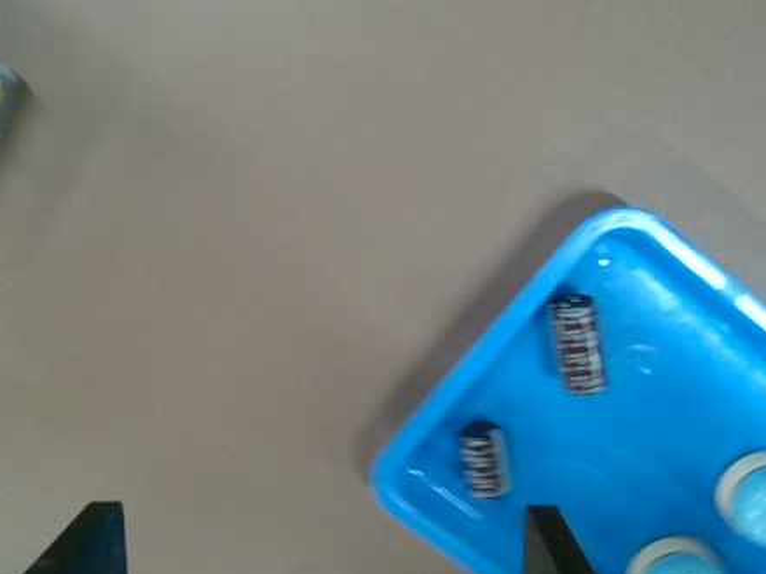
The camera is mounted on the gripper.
Compute the depth of the tray near (501, 339) in camera coordinates. (in mm) Tell me briefly. About 428 millimetres.
The tray near (501, 339) is the target. How far do I shift sideways and vertically to align (mm)? Answer in a sentence. Shift 95 millimetres to the right and 5 millimetres up.
Report the distance the capacitors near (482, 457) lies ahead of the fingertips along the gripper's heading. (in mm) Tell me briefly. Close to 283 millimetres.
